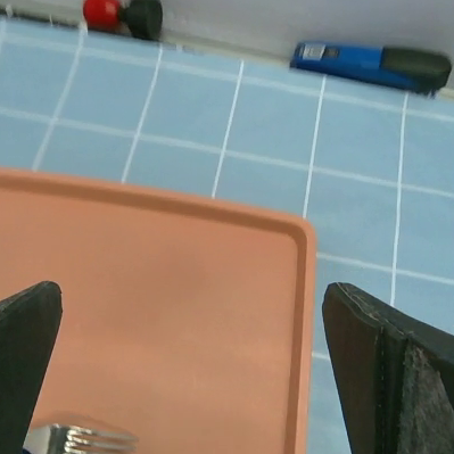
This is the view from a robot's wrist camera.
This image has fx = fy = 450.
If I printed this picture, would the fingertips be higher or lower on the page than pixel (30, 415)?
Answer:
higher
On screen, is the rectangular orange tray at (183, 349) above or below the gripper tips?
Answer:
below
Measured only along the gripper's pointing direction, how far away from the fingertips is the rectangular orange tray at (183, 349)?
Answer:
about 0.067 m
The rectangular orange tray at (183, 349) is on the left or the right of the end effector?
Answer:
left
